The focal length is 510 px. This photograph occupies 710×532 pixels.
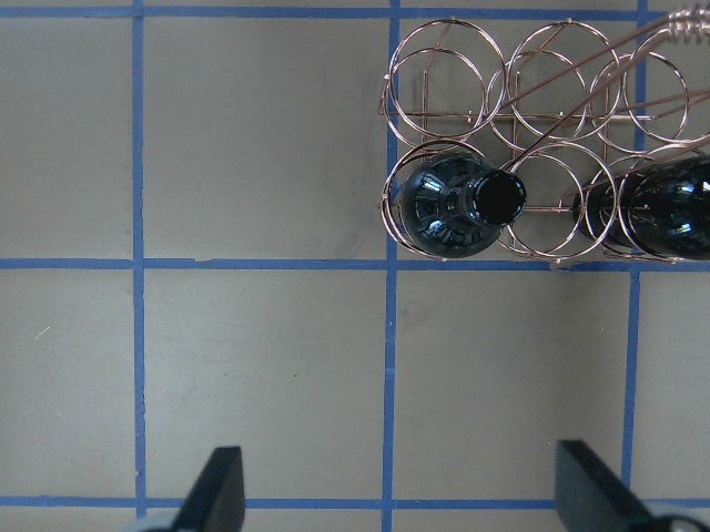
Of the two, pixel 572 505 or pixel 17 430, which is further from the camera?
pixel 17 430

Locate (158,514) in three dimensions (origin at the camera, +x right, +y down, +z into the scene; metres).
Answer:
(-0.204, 0.253, 0.511)

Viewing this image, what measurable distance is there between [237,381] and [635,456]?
402 millimetres

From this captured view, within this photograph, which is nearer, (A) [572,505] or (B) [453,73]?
(A) [572,505]

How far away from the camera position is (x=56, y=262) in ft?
1.62

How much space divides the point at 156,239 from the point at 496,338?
1.127ft

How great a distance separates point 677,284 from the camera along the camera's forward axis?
0.50m

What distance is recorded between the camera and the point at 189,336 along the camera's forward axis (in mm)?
500

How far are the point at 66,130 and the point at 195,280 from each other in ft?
0.62

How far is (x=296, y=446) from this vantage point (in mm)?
508

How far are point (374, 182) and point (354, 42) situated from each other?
0.13m

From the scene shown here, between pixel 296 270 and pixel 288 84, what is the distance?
177 millimetres

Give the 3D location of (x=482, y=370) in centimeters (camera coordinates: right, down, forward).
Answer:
(11.8, 10.6, 50.4)

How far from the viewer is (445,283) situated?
1.637 feet

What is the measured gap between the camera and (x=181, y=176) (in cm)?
49.1

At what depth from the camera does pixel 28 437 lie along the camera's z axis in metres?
0.51

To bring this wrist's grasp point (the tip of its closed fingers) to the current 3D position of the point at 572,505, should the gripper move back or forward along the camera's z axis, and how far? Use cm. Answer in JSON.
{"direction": "back", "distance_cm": 2.6}

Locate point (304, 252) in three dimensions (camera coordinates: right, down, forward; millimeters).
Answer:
(-55, -10, 496)

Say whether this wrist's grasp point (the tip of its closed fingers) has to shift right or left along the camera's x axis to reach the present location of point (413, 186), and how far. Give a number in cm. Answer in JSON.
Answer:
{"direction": "right", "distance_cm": 2.3}

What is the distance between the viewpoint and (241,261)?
496mm

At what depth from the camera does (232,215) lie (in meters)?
0.49

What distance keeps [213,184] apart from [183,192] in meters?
0.03

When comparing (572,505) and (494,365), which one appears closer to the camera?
(572,505)

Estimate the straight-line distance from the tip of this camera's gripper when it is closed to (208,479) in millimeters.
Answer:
60

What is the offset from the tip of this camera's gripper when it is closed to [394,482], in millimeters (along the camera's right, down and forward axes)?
(22, 159, 351)
